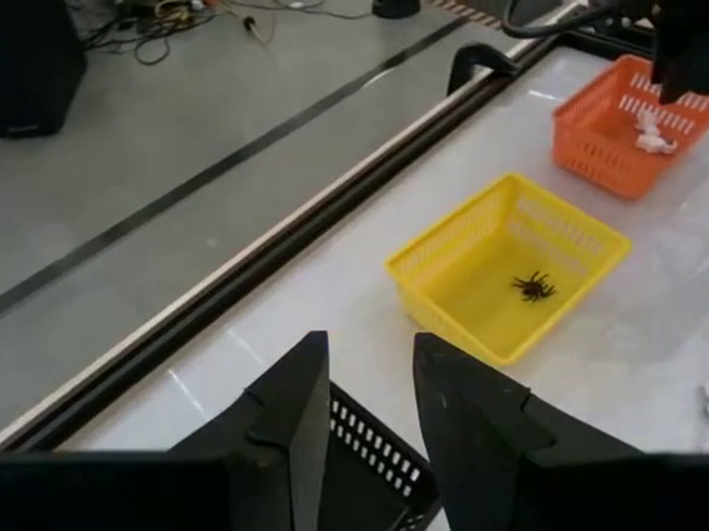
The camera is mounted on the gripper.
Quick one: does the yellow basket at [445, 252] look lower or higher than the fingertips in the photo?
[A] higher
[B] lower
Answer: A
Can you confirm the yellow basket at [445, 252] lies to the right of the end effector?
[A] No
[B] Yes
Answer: B
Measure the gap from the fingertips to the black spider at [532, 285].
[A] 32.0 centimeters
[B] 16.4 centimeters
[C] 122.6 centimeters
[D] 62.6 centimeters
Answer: A
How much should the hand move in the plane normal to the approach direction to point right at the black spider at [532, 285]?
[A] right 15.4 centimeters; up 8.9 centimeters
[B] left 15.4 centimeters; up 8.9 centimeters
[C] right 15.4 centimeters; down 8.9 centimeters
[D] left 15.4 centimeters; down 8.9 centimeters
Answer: C
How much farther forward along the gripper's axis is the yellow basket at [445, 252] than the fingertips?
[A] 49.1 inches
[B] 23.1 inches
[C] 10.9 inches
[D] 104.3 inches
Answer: C
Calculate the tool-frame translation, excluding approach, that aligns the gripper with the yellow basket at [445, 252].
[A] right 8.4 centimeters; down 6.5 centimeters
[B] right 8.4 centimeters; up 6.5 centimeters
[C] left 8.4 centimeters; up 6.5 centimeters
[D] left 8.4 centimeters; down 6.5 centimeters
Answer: A
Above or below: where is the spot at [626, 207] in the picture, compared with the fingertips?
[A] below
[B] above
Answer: B
